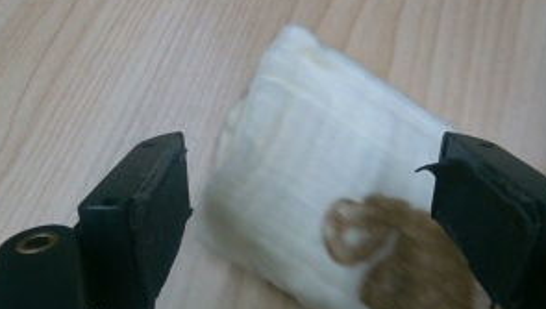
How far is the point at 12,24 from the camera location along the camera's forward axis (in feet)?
0.55

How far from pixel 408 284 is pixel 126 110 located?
116 millimetres

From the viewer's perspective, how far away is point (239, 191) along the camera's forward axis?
0.451 ft

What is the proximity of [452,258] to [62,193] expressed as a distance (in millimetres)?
133

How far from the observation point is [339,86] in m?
0.15

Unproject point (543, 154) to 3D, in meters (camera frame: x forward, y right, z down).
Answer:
(0.137, 0.094, 0.000)

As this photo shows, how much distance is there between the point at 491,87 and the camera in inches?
5.81

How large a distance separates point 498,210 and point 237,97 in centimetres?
9.9

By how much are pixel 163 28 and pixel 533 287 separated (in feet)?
0.50

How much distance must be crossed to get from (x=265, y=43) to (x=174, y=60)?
36 millimetres

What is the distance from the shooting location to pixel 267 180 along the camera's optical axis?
0.454 feet

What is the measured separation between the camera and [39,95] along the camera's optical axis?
15.6 cm

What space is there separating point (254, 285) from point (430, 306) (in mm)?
54

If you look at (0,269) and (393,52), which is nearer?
(0,269)

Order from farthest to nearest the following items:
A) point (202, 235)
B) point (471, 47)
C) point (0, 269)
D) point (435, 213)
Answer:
point (471, 47)
point (202, 235)
point (435, 213)
point (0, 269)

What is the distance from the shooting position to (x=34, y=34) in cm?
16.7

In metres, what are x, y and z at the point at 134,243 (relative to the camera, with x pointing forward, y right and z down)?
(0.070, -0.024, 0.016)

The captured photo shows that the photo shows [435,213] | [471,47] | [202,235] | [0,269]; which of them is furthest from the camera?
[471,47]

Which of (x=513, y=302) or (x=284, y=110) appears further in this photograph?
(x=284, y=110)

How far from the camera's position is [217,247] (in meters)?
0.13

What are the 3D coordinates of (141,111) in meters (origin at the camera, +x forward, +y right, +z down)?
(0.151, -0.049, -0.016)

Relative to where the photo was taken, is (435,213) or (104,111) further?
(104,111)

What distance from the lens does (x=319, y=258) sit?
0.420ft
